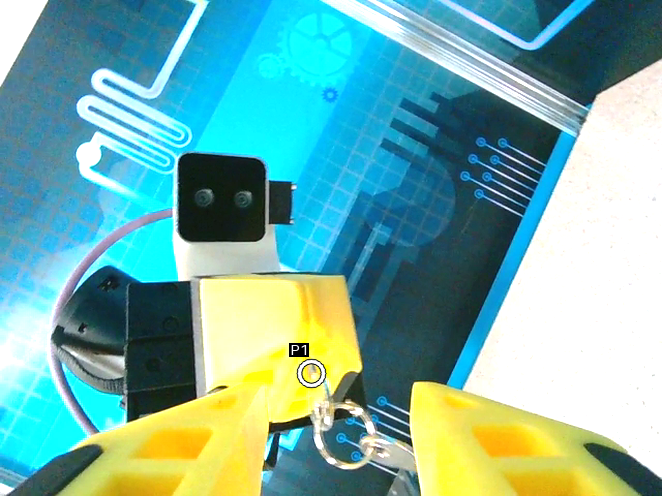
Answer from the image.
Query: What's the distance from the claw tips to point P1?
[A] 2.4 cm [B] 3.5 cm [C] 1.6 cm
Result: [B]
